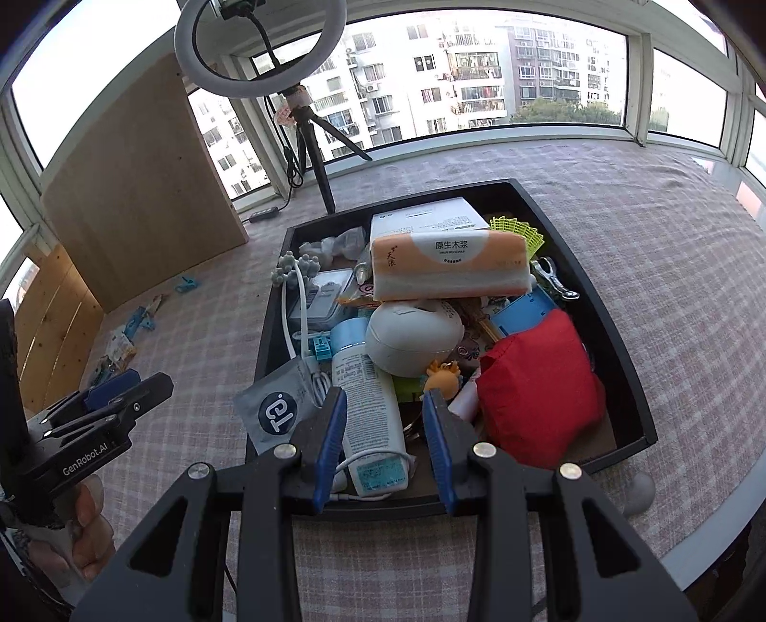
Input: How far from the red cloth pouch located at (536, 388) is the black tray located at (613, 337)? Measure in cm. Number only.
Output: 9.2
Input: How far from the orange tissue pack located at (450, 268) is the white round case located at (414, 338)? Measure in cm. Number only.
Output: 5.2
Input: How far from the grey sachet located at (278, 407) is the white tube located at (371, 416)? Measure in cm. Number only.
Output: 8.3
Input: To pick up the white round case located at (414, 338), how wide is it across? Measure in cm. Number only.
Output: 7.0
